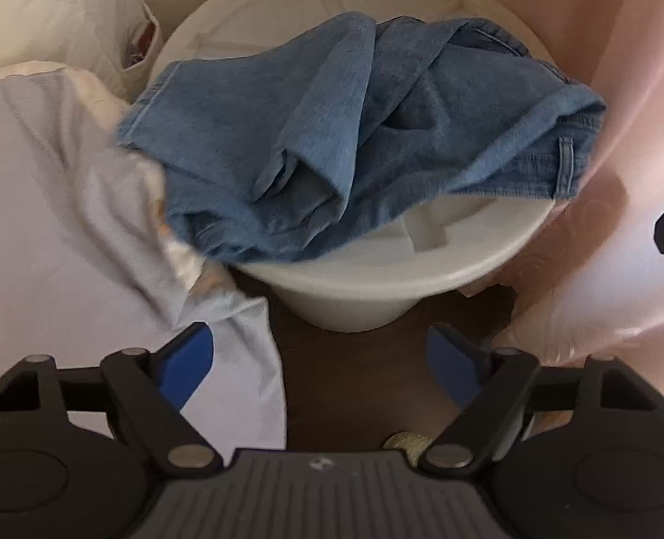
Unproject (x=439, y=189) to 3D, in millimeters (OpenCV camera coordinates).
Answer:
(74, -54, 292)

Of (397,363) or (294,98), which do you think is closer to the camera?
(294,98)

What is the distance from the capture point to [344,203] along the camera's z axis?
289 millimetres

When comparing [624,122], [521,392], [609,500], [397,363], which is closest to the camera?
[609,500]

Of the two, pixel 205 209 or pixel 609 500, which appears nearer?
pixel 609 500

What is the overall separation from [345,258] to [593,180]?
359mm

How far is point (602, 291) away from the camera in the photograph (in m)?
0.468

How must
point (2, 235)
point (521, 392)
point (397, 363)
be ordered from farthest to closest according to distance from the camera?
point (397, 363)
point (2, 235)
point (521, 392)

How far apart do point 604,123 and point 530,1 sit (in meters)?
0.223

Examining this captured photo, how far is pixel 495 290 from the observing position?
0.893 meters

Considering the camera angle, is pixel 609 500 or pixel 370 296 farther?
pixel 370 296

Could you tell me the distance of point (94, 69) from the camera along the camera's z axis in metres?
0.433

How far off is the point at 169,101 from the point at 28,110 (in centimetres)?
14.7

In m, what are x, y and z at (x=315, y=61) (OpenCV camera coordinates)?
(-0.014, -0.176, 0.345)

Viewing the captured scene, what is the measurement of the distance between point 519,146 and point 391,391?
683 millimetres

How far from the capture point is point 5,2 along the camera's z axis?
29.7 centimetres

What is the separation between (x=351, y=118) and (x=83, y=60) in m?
0.354

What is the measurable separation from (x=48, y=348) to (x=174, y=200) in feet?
0.505

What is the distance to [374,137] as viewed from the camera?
12.74 inches

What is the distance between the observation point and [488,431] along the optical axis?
6.9 cm

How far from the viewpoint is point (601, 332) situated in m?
0.485

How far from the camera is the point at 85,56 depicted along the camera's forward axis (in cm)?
41.2

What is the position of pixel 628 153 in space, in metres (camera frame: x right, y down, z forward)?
(0.338, -0.121, 0.405)
